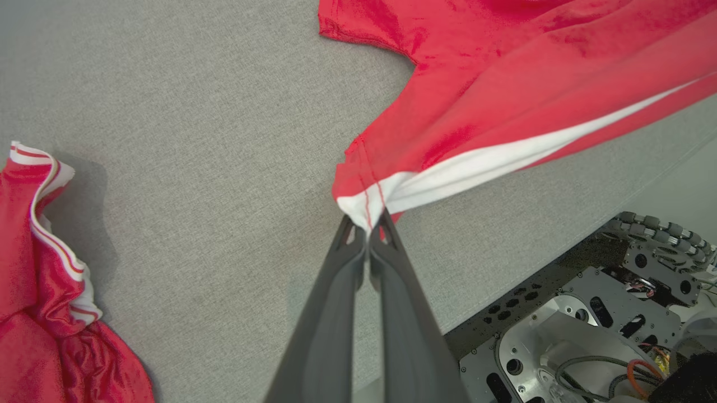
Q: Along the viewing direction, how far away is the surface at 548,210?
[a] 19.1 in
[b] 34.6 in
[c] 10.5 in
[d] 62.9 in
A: c
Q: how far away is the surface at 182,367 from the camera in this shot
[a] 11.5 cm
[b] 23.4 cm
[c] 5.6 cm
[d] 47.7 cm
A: b
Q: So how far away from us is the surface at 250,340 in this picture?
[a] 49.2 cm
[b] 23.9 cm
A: b
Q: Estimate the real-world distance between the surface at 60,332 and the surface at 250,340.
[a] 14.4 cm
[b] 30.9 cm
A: a
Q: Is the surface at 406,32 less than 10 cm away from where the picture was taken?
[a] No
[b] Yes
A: a
